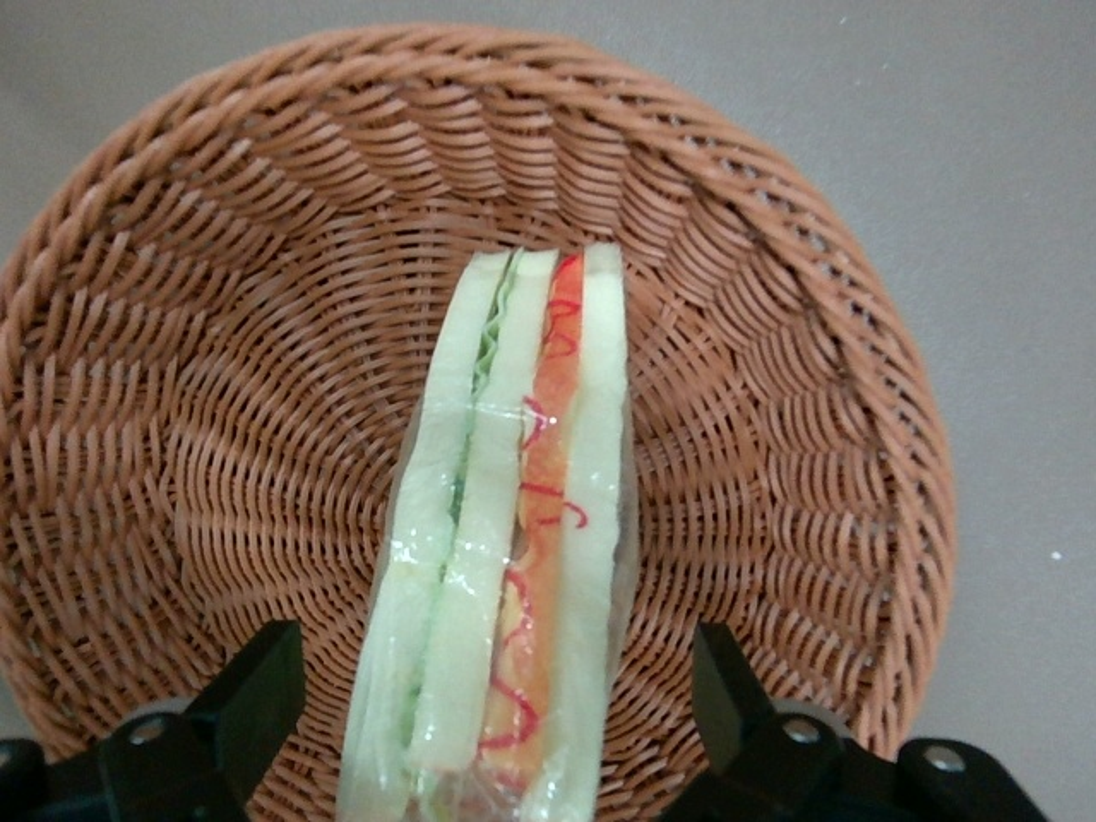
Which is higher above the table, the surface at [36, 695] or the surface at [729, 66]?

surface at [36, 695]

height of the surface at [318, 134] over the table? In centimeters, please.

4.1

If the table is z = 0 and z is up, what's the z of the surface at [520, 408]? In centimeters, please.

8.3

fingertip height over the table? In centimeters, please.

8.3

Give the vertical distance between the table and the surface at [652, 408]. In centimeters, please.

1.6

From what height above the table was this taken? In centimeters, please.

23.2

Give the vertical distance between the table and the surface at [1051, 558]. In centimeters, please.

0.0

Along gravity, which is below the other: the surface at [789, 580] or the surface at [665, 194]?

surface at [789, 580]

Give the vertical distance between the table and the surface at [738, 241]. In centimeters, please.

4.6

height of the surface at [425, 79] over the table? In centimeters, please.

5.1

